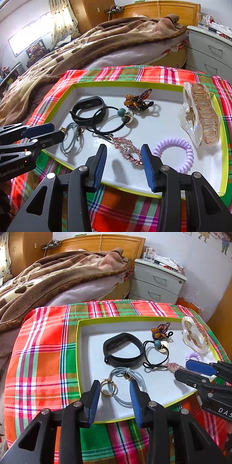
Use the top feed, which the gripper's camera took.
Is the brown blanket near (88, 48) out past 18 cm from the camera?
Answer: yep
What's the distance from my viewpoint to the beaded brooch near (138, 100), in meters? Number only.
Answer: 0.162
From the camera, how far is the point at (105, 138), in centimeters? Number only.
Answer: 15.7
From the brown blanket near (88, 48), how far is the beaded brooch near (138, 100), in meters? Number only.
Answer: 0.425
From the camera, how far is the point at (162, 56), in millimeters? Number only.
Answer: 524
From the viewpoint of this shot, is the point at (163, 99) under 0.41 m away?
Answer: yep
